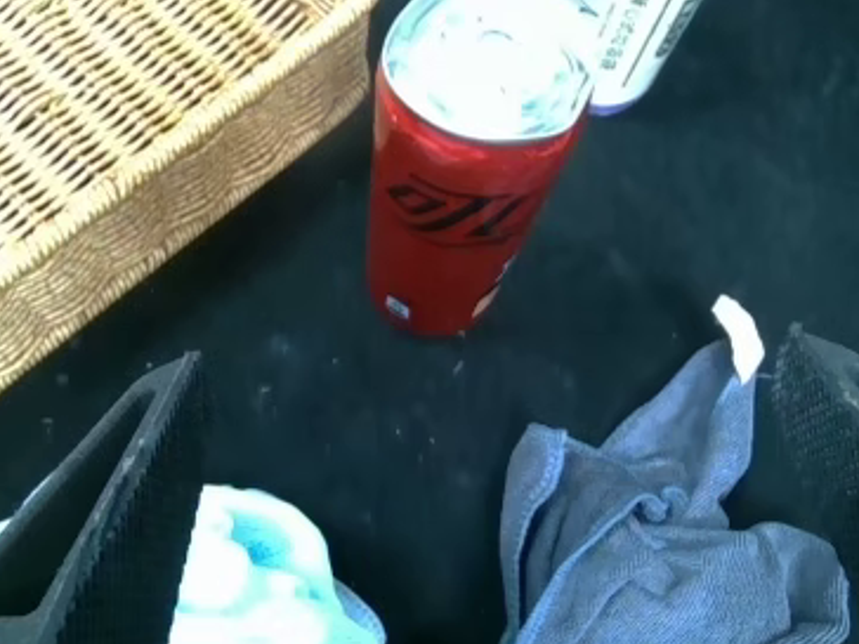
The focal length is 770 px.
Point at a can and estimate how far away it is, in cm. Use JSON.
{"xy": [484, 79], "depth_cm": 18.9}
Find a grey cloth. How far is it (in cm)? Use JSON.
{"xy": [673, 609], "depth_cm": 25.9}
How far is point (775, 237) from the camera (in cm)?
35.6
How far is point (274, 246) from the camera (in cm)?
32.4
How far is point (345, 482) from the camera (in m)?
0.302
